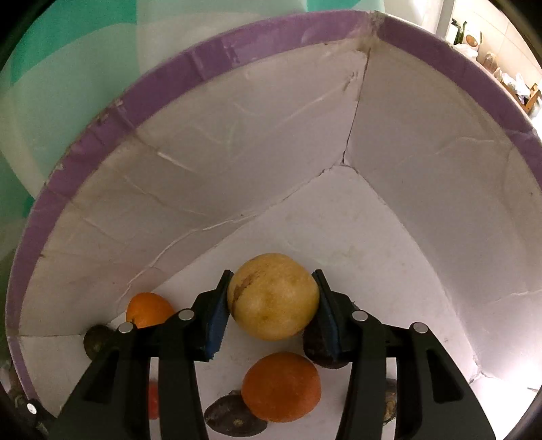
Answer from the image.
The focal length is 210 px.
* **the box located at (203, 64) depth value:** 46 mm
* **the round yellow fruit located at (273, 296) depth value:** 83 mm
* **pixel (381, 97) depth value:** 77 mm
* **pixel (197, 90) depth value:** 53 mm
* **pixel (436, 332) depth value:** 99 mm
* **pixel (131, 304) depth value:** 110 mm
